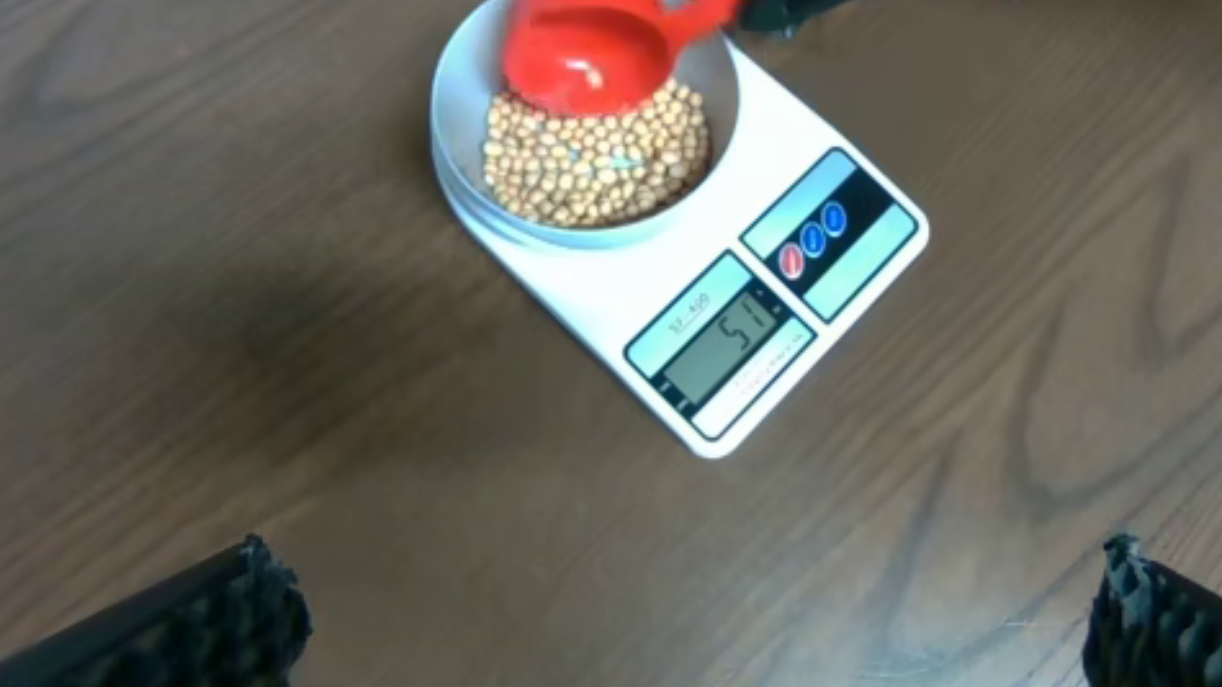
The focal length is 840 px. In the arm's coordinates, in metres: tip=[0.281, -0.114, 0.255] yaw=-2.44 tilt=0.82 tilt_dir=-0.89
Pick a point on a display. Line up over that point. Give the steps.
Display: pixel (721, 348)
Spot straight below the gripper: (681, 620)
Gap right in the picture ≈ 0.015 m
Gap up in the picture ≈ 0.109 m
Picture right, in the arm's axes = (cos(yaw), sin(yaw)) = (cos(-2.44), sin(-2.44)) = (-0.764, -0.645)
Picture up, in the arm's axes = (-sin(yaw), cos(yaw)) = (0.645, -0.764)
Move = gap right × picture right + gap up × picture up = 0.015 × (-0.764, -0.645) + 0.109 × (0.645, -0.764) = (0.059, -0.093) m
Target = tip + move = (0.281, -0.114) + (0.059, -0.093) = (0.340, -0.207) m
Length of the move = √(0.059² + (-0.093)²) = 0.110 m
Lined up before moving (within 0.02 m)? 0.110 ≥ 0.02, so no
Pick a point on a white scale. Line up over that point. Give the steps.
White scale: pixel (708, 294)
Spot straight below the gripper: (681, 620)
Gap right in the picture ≈ 0.009 m
Gap up in the picture ≈ 0.133 m
Picture right, in the arm's axes = (cos(yaw), sin(yaw)) = (cos(-2.44), sin(-2.44)) = (-0.764, -0.645)
Picture up, in the arm's axes = (-sin(yaw), cos(yaw)) = (0.645, -0.764)
Move = gap right × picture right + gap up × picture up = 0.009 × (-0.764, -0.645) + 0.133 × (0.645, -0.764) = (0.079, -0.107) m
Target = tip + move = (0.281, -0.114) + (0.079, -0.107) = (0.360, -0.221) m
Length of the move = √(0.079² + (-0.107)²) = 0.133 m
Lined up before moving (within 0.02 m)? 0.133 ≥ 0.02, so no
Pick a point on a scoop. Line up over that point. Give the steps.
Scoop: pixel (595, 37)
Spot straight below the gripper: (681, 620)
Gap right in the picture ≈ -0.037 m
Gap up in the picture ≈ 0.200 m
Picture right, in the arm's axes = (cos(yaw), sin(yaw)) = (cos(-2.44), sin(-2.44)) = (-0.764, -0.645)
Picture up, in the arm's axes = (-sin(yaw), cos(yaw)) = (0.645, -0.764)
Move = gap right × picture right + gap up × picture up = -0.037 × (-0.764, -0.645) + 0.200 × (0.645, -0.764) = (0.157, -0.129) m
Target = tip + move = (0.281, -0.114) + (0.157, -0.129) = (0.438, -0.243) m
Length of the move = √(0.157² + (-0.129)²) = 0.203 m
Lined up before moving (within 0.02 m)? 0.203 ≥ 0.02, so no
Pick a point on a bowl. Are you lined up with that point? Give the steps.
Bowl: pixel (469, 78)
Spot straight below the gripper: (681, 620)
Gap right in the picture ≈ -0.091 m
Gap up in the picture ≈ 0.207 m
Picture right, in the arm's axes = (cos(yaw), sin(yaw)) = (cos(-2.44), sin(-2.44)) = (-0.764, -0.645)
Picture up, in the arm's axes = (-sin(yaw), cos(yaw)) = (0.645, -0.764)
Move = gap right × picture right + gap up × picture up = -0.091 × (-0.764, -0.645) + 0.207 × (0.645, -0.764) = (0.203, -0.099) m
Target = tip + move = (0.281, -0.114) + (0.203, -0.099) = (0.484, -0.213) m
Length of the move = √(0.203² + (-0.099)²) = 0.226 m
Lined up (within 0.02 m)? 0.226 ≥ 0.02, so no
